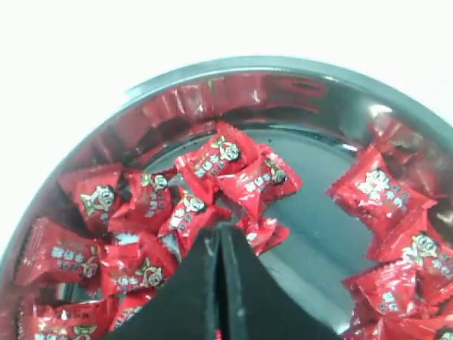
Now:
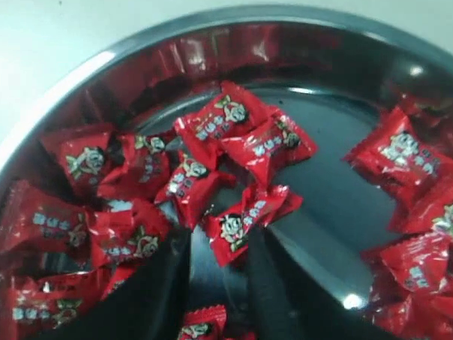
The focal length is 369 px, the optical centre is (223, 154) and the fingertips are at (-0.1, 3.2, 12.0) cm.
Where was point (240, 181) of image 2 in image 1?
[234, 214]
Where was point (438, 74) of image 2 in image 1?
[406, 117]
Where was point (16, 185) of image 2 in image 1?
[38, 222]
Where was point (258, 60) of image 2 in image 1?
[249, 103]
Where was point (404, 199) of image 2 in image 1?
[379, 230]
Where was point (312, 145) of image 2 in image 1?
[297, 180]
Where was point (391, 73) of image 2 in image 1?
[365, 115]
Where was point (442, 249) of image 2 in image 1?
[411, 276]
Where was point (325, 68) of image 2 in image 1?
[308, 110]
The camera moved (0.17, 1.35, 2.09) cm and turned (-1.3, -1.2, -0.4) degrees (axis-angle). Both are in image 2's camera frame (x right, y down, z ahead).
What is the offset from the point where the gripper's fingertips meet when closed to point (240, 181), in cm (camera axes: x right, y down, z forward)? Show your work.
In image 1: (234, 214)
Lens distortion: small
With the camera's turn undone = (234, 214) rotated by (1.3, 1.2, 0.4) degrees = (241, 206)
Disparity in y = 206 - 181 = 25 px
Pixels from centre = 206 - 154 = 52 px
Depth = (focal length * move down - pixels from centre * move ahead) / disparity = (369 * 1.35 - 52 * 2.09) / 25 = (498.15 - 108.68) / 25 = 389.47 / 25 = 15.6 cm
Right of the camera = (x - centre x) * depth / focal length = (240 - 223) * 15.6 / 369 = 0.7 cm
Down from the camera = (y - centre y) * depth / focal length = (181 - 154) * 15.6 / 369 = 1.1 cm
Offset = (right, down, depth) - fingertips = (0.7, 1.1, 15.6) - (-0.1, 3.2, 12.0) = (0.8, -2.1, 3.6) cm
If I closed now, would that point be between the fingertips? no
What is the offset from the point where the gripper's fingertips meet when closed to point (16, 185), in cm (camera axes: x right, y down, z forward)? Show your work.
In image 1: (38, 222)
Lens distortion: small
With the camera's turn undone = (38, 222) rotated by (1.3, 1.2, 0.4) degrees = (48, 211)
Disparity in x = 48 - 16 = 32 px
Pixels from centre = 48 - 223 = -175 px
Depth = (focal length * move right - pixels from centre * move ahead) / disparity = (369 * 0.17 - (-175) * 2.09) / 32 = (62.73 - (-365.75)) / 32 = 428.48 / 32 = 13.4 cm
Right of the camera = (x - centre x) * depth / focal length = (16 - 223) * 13.4 / 369 = -7.5 cm
Down from the camera = (y - centre y) * depth / focal length = (185 - 154) * 13.4 / 369 = 1.1 cm
Offset = (right, down, depth) - fingertips = (-7.5, 1.1, 13.4) - (-0.1, 3.2, 12.0) = (-7.4, -2.1, 1.4) cm
If I closed now, would that point be between the fingertips? no
